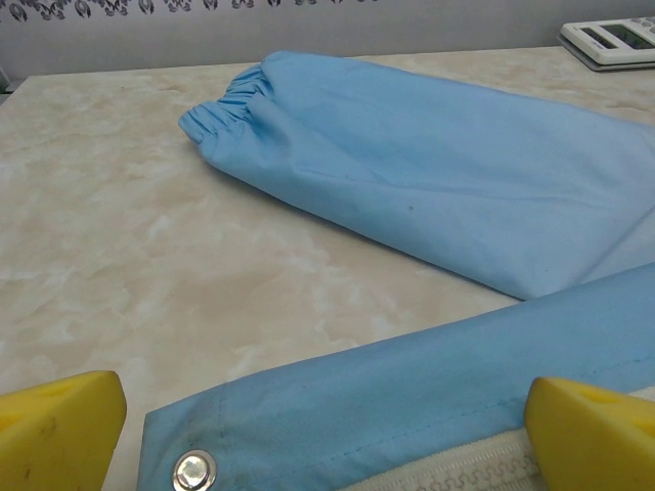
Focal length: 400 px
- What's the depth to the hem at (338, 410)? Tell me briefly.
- 0.103m.
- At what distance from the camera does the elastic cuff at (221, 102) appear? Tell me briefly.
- Close to 0.288m.
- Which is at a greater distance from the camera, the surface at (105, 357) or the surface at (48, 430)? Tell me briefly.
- Farther: the surface at (105, 357)
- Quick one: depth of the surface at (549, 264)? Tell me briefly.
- Close to 0.192m.
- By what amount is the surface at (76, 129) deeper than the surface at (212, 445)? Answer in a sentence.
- It's 0.211m deeper.
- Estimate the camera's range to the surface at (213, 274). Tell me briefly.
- Roughly 0.209m.
